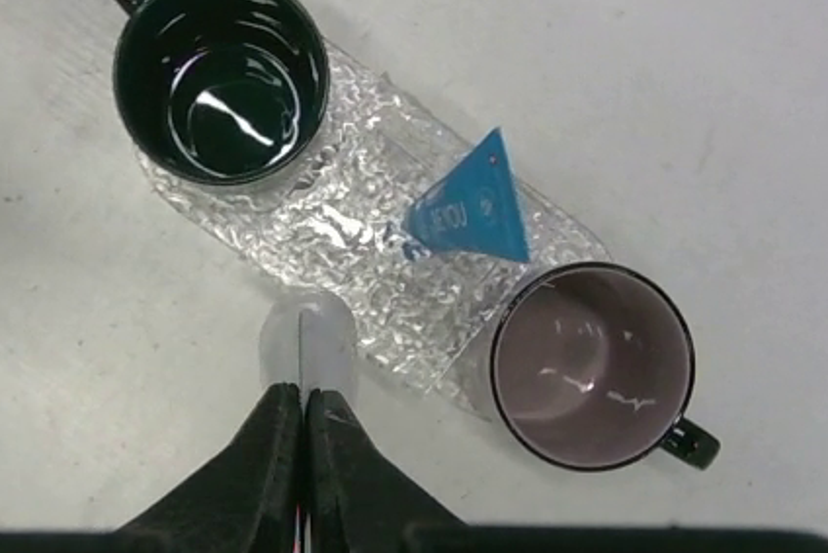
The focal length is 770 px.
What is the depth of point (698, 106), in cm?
41.3
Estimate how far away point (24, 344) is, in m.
0.40
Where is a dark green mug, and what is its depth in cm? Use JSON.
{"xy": [223, 63], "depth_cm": 38.7}
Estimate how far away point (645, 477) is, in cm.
41.9
